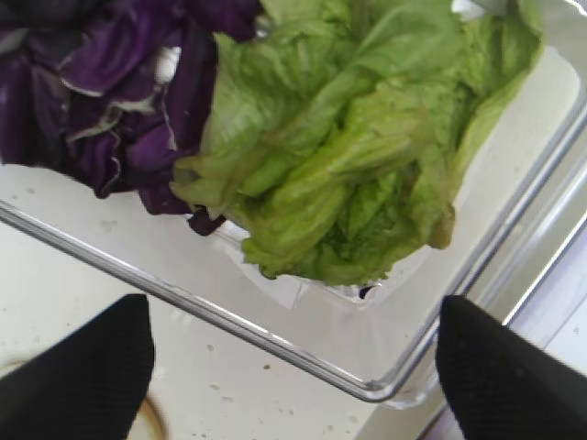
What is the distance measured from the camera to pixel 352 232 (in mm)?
157

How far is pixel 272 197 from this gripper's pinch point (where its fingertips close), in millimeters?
41

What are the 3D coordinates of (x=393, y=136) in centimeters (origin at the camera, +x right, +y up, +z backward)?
(3.0, 2.1, -13.6)

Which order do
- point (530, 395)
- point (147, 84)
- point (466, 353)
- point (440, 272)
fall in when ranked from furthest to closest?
point (440, 272)
point (147, 84)
point (466, 353)
point (530, 395)

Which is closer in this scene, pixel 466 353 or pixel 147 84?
pixel 466 353

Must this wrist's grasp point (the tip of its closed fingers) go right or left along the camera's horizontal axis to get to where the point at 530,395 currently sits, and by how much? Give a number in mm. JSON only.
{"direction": "right", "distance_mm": 40}

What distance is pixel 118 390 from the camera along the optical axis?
100mm

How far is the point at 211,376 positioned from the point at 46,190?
10.8 cm

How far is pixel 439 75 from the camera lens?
0.140 meters

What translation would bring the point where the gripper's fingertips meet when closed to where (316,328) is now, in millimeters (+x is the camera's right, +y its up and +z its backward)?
(9, -21, -78)

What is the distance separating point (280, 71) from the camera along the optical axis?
13.6cm

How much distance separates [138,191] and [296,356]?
9.9cm

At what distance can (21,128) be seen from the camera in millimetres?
154

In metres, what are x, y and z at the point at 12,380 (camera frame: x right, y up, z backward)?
(-0.049, -0.030, -0.078)

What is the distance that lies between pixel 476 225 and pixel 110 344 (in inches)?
5.58

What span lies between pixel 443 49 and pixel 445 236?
0.058m

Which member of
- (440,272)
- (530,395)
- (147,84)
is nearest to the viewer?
(530,395)

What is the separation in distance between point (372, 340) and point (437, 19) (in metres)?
0.133

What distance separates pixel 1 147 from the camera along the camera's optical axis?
14.9 cm

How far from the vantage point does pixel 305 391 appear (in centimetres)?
20.7

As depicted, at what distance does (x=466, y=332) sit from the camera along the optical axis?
0.332 feet

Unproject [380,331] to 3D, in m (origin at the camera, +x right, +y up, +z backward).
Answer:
(0.037, -0.055, -0.196)

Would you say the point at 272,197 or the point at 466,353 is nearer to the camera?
the point at 466,353

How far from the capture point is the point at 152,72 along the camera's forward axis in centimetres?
16.1

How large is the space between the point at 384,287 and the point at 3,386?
0.472 ft

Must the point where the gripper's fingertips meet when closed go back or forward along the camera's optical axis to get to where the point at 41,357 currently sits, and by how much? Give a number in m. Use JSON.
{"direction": "back", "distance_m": 0.033}

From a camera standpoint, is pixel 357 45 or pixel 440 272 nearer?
pixel 357 45
